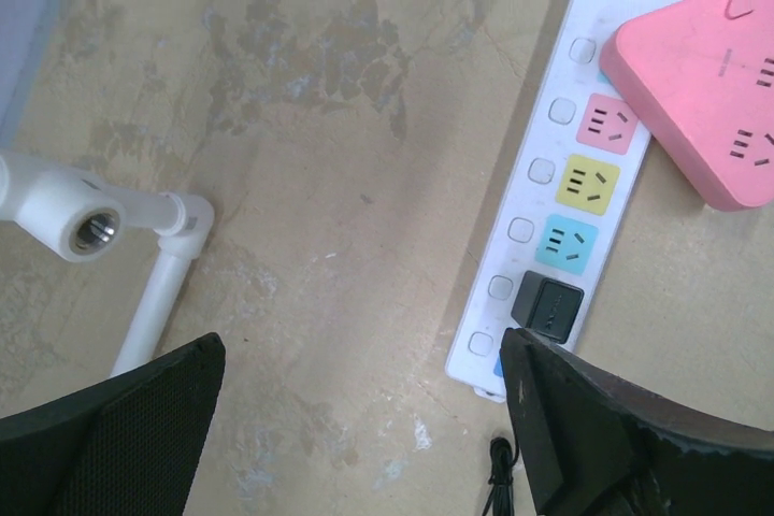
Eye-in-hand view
The range from the camera to the white power strip is 30.6 centimeters.
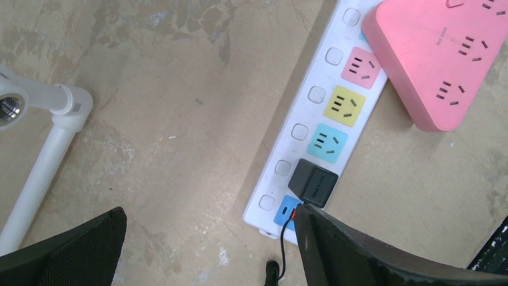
The range from the camera to the free pink socket near (x=361, y=70) is 29.0 centimeters.
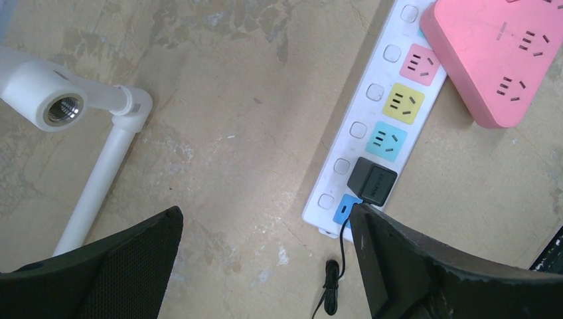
The range from the camera to the adapter near (x=495, y=38) is 25.0 centimeters.
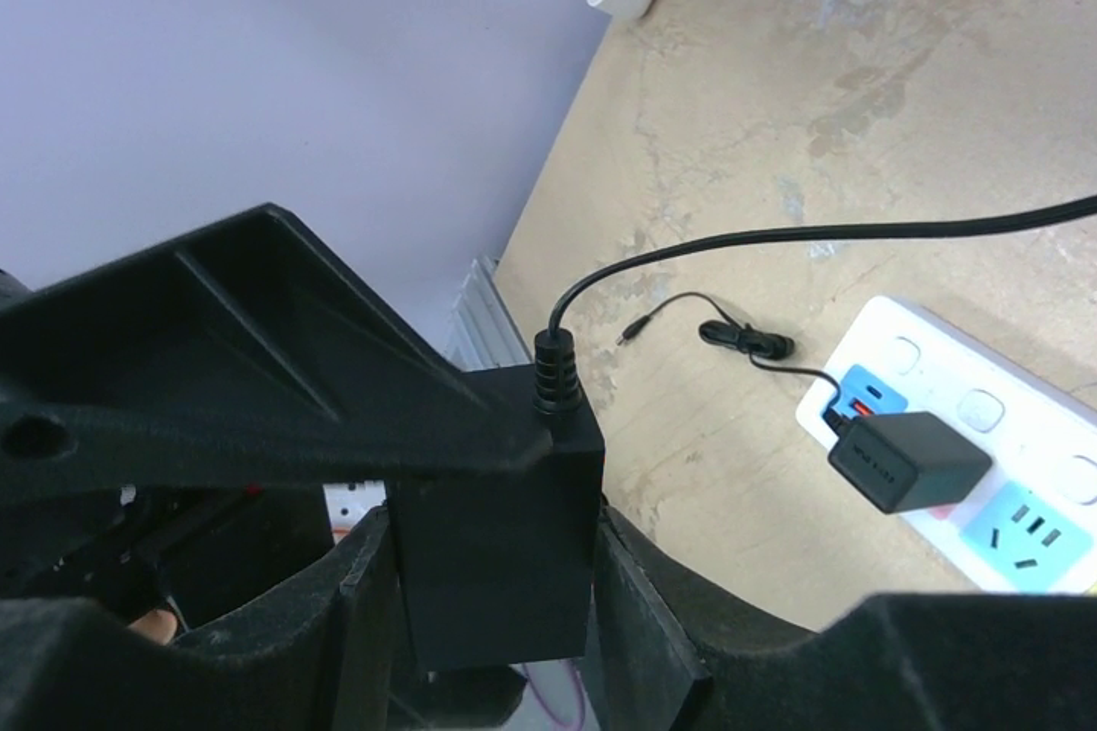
The range from the camera to the black plug adapter near (x=911, y=463) is 25.0 centimeters.
